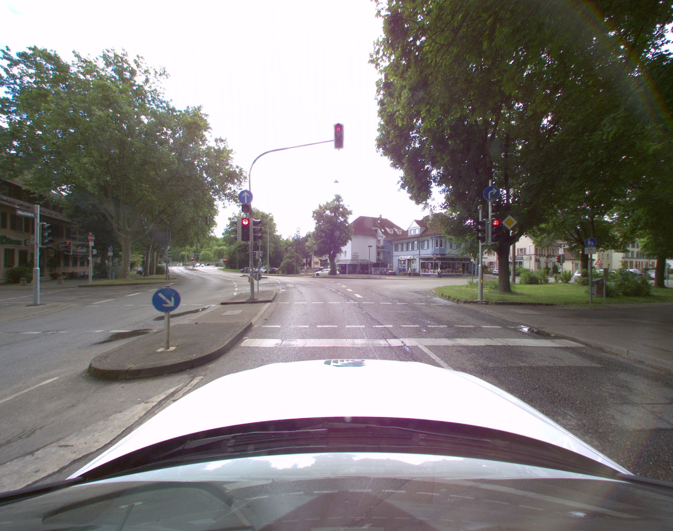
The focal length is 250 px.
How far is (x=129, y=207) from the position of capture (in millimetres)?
27383

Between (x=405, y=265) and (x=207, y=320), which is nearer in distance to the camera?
(x=207, y=320)

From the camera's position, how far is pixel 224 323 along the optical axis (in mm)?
6011

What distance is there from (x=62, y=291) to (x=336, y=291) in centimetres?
1813

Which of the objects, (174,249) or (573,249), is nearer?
(573,249)

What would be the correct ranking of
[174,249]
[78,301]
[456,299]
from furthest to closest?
[174,249] → [78,301] → [456,299]

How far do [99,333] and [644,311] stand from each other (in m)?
17.2

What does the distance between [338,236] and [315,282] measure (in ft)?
50.4

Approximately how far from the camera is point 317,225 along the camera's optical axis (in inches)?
1527

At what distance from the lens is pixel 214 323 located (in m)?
6.05

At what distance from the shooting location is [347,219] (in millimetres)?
37157

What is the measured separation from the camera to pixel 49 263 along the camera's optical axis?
26.1 m

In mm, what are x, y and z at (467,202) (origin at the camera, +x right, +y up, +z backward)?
(6941, 3362, -13810)

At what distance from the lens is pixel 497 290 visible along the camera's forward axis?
49.2 ft

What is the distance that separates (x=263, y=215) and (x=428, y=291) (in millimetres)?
62870

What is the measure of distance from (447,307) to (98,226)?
34801 millimetres

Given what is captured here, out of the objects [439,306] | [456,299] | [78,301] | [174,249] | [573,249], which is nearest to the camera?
[439,306]

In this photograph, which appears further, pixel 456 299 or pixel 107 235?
pixel 107 235

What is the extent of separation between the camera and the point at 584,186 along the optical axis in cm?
891

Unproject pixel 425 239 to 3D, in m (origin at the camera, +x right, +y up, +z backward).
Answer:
(15.46, 4.45, -46.05)

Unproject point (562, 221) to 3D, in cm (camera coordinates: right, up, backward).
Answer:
(1874, 354, -2129)

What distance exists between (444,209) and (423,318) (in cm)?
1178

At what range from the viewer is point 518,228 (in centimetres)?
1284
